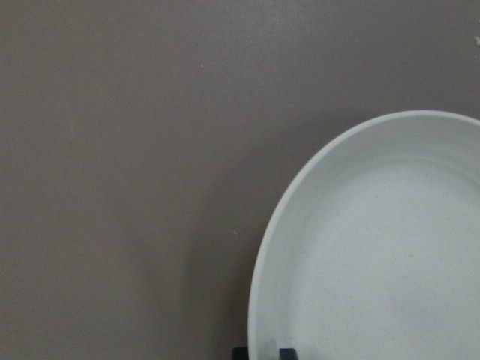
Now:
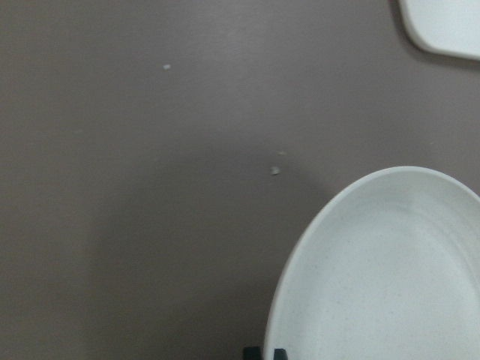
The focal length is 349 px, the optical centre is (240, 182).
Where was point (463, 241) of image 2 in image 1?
out of view
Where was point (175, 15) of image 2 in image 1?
out of view
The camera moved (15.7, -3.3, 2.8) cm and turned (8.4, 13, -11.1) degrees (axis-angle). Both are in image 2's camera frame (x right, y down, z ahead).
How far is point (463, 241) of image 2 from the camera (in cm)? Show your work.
Same point in image 1: out of view, so can't triangulate
Estimated depth ≈ 22.6 cm
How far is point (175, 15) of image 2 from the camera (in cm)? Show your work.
Same point in image 1: out of view, so can't triangulate
Estimated depth ≈ 26.5 cm
